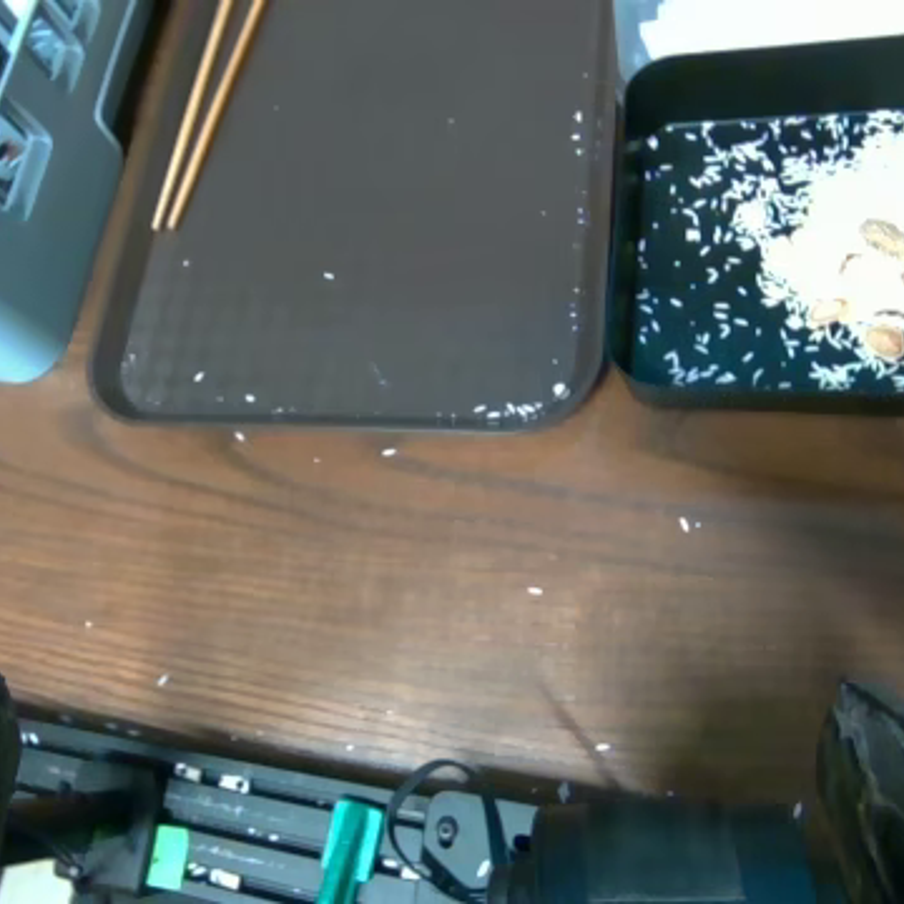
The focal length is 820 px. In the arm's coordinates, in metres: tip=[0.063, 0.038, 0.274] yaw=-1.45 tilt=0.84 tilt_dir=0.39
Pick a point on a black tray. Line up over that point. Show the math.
Black tray: at (367, 292)
Going straight down, the gripper lands at: (598, 760)
Error right in the picture ≈ -0.108 m
Error up in the picture ≈ 0.246 m
Picture right, in the arm's axes = (cos(yaw), sin(yaw)) = (cos(-1.45), sin(-1.45)) = (0.121, -0.993)
Picture up, in the arm's axes = (-sin(yaw), cos(yaw)) = (0.993, 0.121)
Move = error right × picture right + error up × picture up = -0.108 × (0.121, -0.993) + 0.246 × (0.993, 0.121) = (0.231, 0.137) m
New position = tip + move = (0.063, 0.038) + (0.231, 0.137) = (0.294, 0.175) m
Distance to move = √(0.231² + 0.137²) = 0.269 m
Lined up already (within 0.02 m)? 0.269 ≥ 0.02, so no
